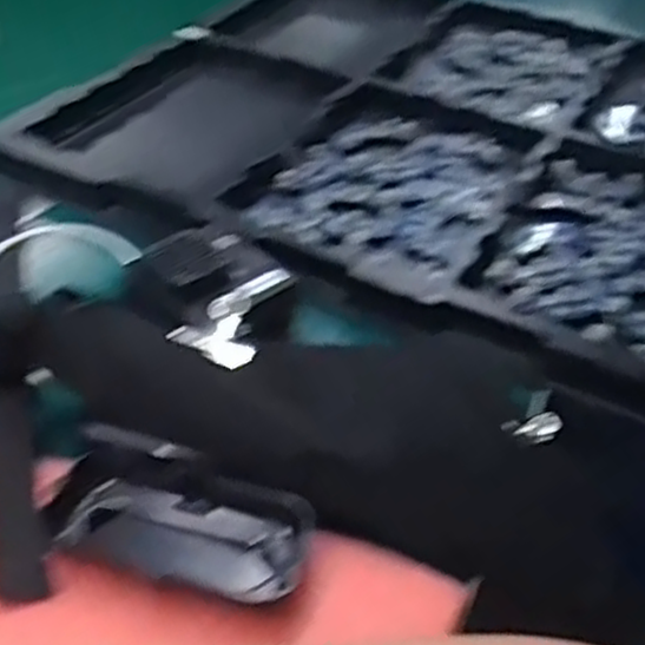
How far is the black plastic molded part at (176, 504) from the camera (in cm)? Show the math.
Opposite edges: (62, 480), (306, 558)
True size ~ 11.3 cm
Apparent size = sqrt((306 - 62)**2 + (558 - 480)**2) = 256 px
Focal length ~ 900 px
Distance from the camera = focal length * true size / apparent size = 900 * 11.3 / 256 = 39.7 cm
